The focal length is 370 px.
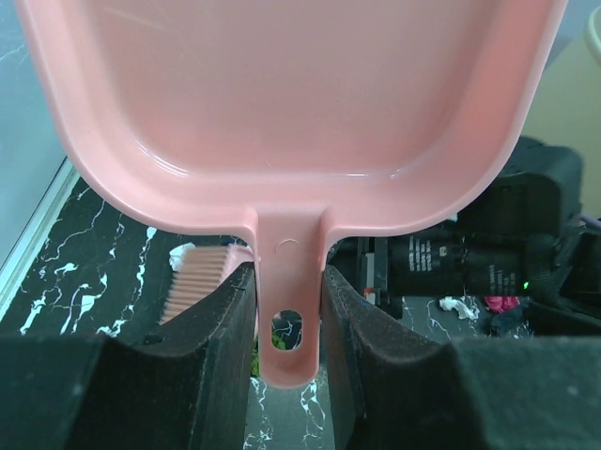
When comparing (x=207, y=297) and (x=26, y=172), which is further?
(x=26, y=172)

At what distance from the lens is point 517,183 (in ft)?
0.731

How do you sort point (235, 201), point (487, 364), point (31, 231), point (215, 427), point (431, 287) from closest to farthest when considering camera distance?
point (487, 364) < point (215, 427) < point (235, 201) < point (431, 287) < point (31, 231)

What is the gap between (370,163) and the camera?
0.138 metres

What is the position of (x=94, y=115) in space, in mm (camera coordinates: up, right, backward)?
(36, -64, -116)

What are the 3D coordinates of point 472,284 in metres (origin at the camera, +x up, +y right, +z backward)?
(-0.042, 0.133, -0.272)

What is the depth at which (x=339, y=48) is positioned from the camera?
115 mm

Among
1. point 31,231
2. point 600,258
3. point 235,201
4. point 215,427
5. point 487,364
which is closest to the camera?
point 487,364

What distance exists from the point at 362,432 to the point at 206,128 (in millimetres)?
104

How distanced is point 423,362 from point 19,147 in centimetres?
51.2

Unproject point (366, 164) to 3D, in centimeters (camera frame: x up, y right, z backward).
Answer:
(2.4, 2.7, -13.8)

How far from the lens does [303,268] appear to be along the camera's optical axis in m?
0.139

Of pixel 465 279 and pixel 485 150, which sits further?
pixel 465 279

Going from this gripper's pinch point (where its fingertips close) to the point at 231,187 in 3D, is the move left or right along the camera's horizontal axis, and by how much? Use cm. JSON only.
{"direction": "left", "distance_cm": 2.1}

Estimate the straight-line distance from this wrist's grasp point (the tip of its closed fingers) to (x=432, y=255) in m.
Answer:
0.170

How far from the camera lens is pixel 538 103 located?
1.829ft

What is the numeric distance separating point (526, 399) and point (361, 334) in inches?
1.89

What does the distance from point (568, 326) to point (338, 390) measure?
0.721 feet

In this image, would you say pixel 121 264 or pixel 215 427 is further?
pixel 121 264

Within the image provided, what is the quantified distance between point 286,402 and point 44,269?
0.304 meters

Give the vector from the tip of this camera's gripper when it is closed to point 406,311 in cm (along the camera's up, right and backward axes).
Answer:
(-8.8, 14.4, -31.6)

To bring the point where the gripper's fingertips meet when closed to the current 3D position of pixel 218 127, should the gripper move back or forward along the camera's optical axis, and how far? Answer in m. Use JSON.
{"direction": "back", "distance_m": 0.021}

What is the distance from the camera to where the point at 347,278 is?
1.027 feet

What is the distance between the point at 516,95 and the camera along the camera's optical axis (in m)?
0.108

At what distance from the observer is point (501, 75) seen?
0.366 ft

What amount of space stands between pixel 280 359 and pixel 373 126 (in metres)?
0.102

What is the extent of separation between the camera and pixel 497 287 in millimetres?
266
